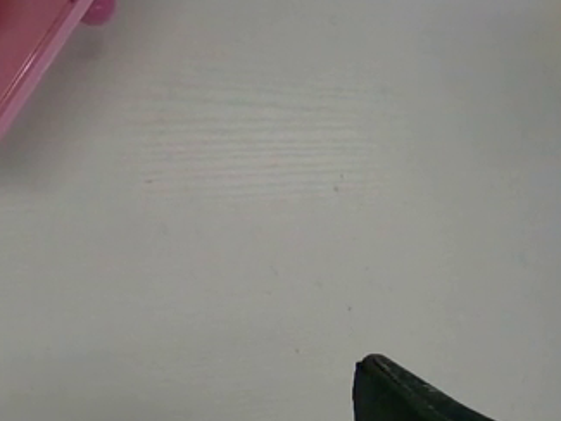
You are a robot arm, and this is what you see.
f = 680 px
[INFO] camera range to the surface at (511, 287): 44.2 centimetres
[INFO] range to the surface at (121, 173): 32.3 centimetres
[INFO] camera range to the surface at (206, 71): 34.2 centimetres
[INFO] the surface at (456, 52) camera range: 41.3 centimetres
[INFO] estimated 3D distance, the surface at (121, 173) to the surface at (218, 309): 8.6 centimetres
